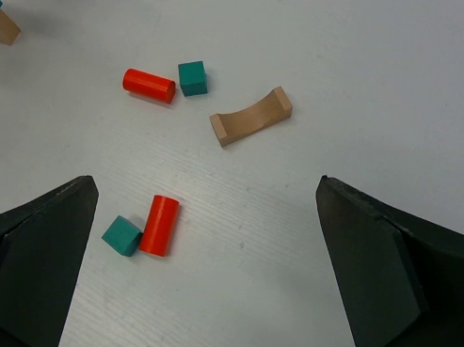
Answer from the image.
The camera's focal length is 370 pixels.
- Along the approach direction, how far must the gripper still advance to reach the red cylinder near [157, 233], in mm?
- 61 millimetres
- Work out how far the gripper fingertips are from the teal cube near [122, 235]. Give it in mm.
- 194 millimetres
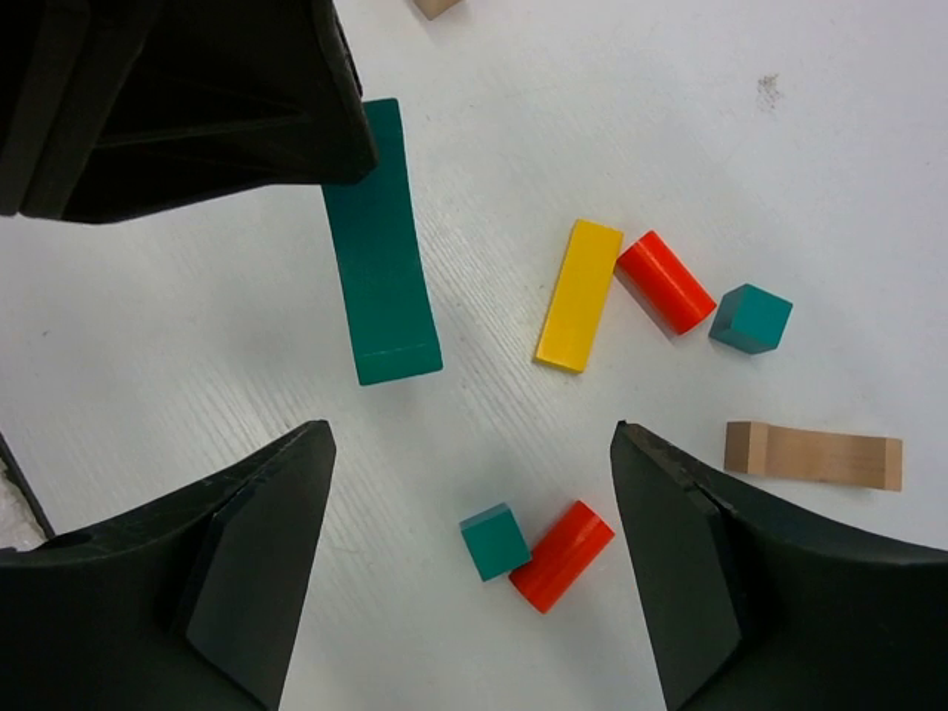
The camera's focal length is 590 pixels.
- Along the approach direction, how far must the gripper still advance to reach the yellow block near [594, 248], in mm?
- 150 millimetres
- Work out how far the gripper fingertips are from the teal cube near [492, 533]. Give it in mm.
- 129 millimetres
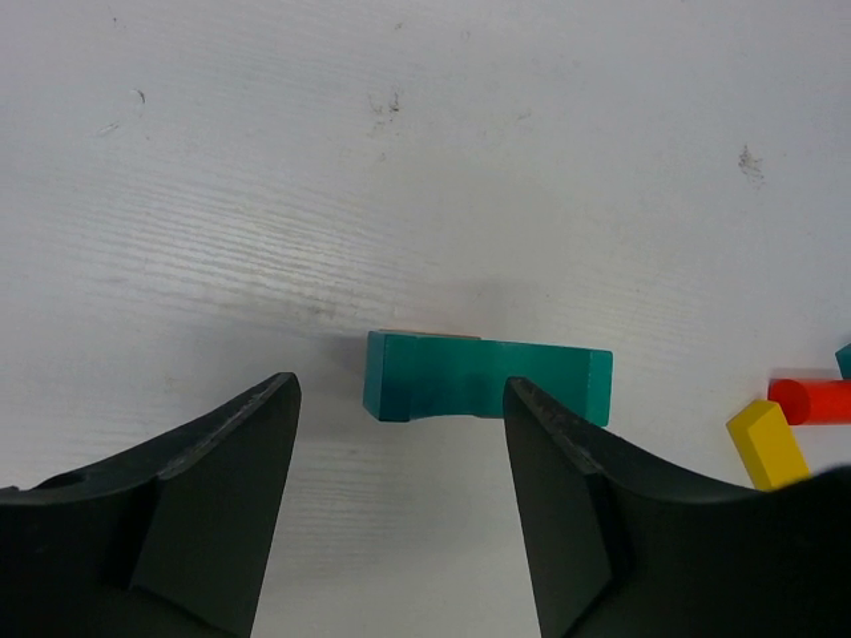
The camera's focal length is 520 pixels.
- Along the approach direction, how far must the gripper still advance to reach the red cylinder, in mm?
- 55 millimetres
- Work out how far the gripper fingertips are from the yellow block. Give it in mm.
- 215 millimetres
